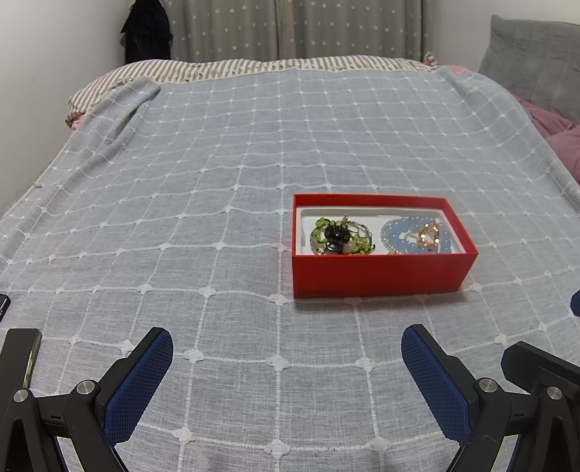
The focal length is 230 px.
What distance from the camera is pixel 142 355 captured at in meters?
0.077

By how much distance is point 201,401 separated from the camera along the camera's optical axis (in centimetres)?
17.2

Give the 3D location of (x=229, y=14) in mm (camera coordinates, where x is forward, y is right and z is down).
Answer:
(1690, -507, -1878)

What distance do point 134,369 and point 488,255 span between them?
37.1 centimetres

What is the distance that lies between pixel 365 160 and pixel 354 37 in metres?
1.955

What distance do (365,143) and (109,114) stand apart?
779 millimetres

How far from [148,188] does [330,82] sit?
62.7 cm

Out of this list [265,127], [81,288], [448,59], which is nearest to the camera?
[81,288]

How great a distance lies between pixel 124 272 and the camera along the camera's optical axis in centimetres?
27.9

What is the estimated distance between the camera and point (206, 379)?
186 millimetres

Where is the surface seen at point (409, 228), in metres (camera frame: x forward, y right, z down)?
(0.265, 0.125, -0.009)

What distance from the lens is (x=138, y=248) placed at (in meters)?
0.312

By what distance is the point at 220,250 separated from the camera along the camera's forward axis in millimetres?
304

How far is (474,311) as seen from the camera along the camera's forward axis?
22.0 cm

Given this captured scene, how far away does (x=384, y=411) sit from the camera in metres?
0.161

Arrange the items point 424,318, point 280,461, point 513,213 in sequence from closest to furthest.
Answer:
point 280,461, point 424,318, point 513,213

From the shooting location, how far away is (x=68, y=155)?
59.5cm

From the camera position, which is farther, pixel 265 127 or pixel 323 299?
pixel 265 127

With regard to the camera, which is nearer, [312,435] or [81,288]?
[312,435]

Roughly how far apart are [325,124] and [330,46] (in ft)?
5.699

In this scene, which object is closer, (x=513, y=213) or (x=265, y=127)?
(x=513, y=213)

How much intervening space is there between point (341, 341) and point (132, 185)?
0.461m

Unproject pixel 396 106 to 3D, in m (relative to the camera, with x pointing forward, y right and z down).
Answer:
(0.667, 0.302, -0.369)
